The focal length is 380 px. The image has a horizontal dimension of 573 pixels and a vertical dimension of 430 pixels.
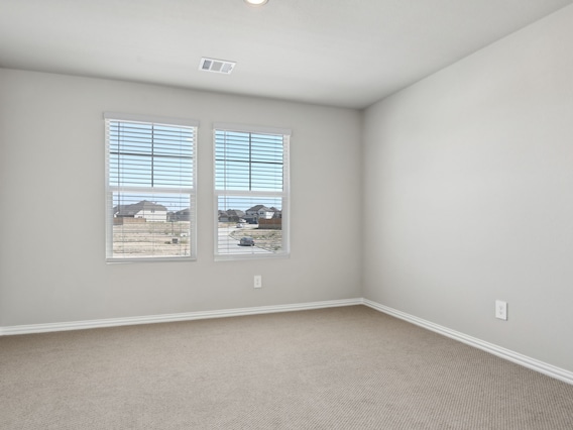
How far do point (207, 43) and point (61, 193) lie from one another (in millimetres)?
1974

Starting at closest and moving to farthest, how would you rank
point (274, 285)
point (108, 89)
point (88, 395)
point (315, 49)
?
point (88, 395) < point (315, 49) < point (108, 89) < point (274, 285)

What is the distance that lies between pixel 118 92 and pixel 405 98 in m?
2.94

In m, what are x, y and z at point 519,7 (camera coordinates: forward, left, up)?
(2.51, -1.52, 1.36)

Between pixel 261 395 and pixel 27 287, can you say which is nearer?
pixel 261 395

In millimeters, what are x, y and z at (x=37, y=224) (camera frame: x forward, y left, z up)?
(3420, 2316, -89)

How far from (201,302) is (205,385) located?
1644 millimetres

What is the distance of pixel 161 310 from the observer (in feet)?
12.5

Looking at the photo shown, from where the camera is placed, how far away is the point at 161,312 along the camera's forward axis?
3.82 m

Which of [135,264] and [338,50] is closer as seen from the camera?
[338,50]

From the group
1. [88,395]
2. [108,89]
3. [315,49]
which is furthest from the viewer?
[108,89]

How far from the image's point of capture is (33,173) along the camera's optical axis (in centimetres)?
341

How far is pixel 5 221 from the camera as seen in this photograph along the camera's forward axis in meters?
3.33

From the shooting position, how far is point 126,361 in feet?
9.02

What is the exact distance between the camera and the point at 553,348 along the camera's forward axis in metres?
2.59

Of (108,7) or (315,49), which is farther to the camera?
(315,49)

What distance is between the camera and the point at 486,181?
3.08 metres

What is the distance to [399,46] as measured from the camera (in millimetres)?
3041

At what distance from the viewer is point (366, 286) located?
4.65m

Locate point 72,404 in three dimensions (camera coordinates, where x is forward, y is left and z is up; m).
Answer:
(2.11, 1.23, -1.08)

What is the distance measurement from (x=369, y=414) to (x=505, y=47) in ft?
9.16

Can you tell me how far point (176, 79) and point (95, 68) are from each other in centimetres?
72

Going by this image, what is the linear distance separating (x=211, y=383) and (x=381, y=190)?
289cm
